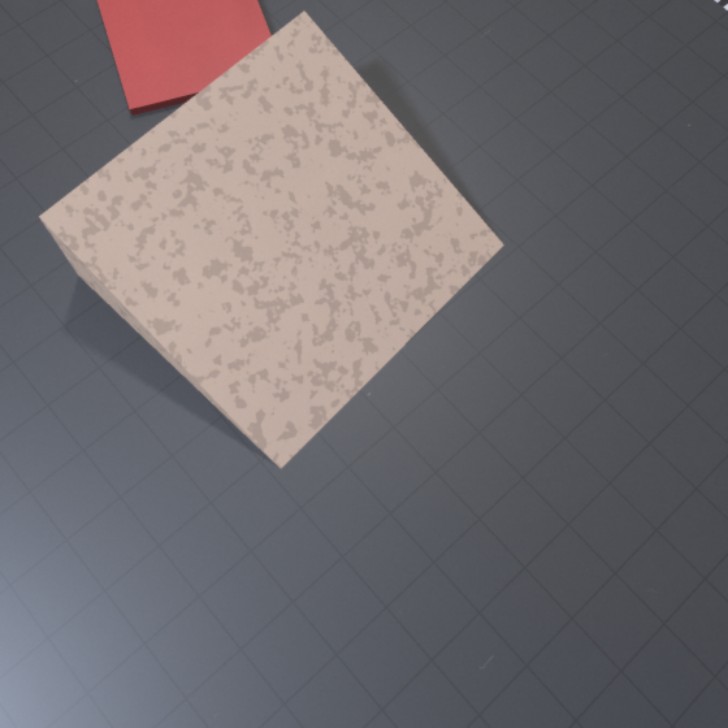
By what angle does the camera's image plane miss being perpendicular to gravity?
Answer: approx. 21 degrees
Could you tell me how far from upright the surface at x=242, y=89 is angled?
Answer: approx. 69 degrees
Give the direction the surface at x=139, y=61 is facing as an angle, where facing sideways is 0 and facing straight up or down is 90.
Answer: approx. 90 degrees
